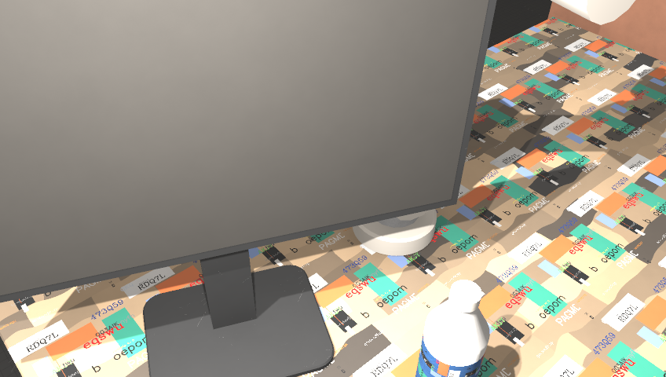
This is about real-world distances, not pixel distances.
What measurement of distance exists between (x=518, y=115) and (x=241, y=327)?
681 millimetres

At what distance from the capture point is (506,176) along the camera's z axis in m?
1.021

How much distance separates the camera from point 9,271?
1.976 ft

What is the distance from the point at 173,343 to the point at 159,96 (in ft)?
1.162

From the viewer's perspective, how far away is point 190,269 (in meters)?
0.858

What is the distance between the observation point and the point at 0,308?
804 mm

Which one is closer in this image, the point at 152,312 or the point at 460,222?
the point at 152,312

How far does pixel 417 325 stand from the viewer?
0.792 metres

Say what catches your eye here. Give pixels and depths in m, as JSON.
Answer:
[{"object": "bottle", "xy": [455, 335], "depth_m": 0.601}]

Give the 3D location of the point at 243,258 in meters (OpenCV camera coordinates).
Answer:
(-0.103, 0.080, 0.706)

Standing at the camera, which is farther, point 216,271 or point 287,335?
point 287,335

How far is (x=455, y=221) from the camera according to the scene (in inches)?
36.96

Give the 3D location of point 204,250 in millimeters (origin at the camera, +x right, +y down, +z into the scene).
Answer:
(-139, 67, 665)

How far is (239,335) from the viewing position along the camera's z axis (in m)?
0.765

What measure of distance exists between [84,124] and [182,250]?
0.185 meters

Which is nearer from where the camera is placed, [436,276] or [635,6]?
[436,276]

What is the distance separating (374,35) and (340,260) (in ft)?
1.310

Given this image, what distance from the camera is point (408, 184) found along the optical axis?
697mm
